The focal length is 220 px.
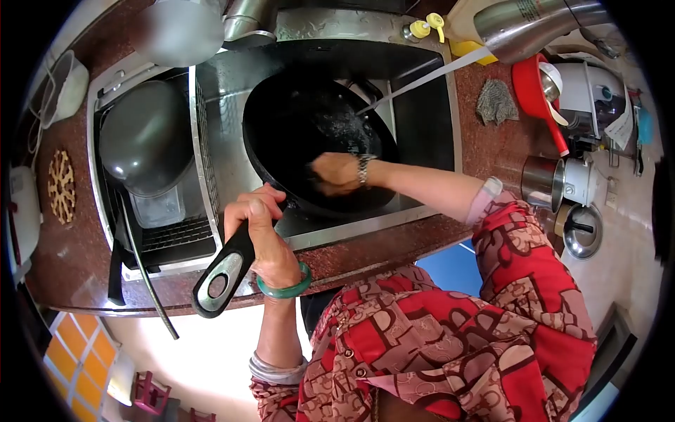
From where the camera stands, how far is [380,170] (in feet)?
0.961

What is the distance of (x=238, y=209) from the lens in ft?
0.611

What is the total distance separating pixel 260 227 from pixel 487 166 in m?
0.500

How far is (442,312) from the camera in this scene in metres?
0.180

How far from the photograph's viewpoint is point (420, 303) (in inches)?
8.30

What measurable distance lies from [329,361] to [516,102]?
2.406ft

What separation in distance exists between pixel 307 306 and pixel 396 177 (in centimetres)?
41.8

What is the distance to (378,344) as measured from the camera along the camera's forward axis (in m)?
0.191

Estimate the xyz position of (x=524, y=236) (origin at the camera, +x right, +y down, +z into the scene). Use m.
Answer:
(0.193, 0.027, 0.163)

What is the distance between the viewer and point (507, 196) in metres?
0.211

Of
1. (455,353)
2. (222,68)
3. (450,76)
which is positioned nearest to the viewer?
(455,353)

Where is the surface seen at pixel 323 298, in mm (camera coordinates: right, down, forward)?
(-39, 226, 530)

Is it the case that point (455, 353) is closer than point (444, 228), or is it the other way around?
point (455, 353)

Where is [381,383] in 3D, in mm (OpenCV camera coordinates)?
(36, 144, 135)

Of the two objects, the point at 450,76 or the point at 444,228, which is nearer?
the point at 450,76

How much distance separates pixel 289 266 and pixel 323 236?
155 mm

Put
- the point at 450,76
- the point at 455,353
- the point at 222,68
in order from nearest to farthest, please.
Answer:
the point at 455,353 < the point at 450,76 < the point at 222,68

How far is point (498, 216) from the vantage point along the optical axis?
0.207 metres

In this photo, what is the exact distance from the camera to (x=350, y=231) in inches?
14.16

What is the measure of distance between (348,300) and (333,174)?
221mm

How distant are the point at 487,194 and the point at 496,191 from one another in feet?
0.050

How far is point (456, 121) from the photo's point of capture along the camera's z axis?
1.183 ft
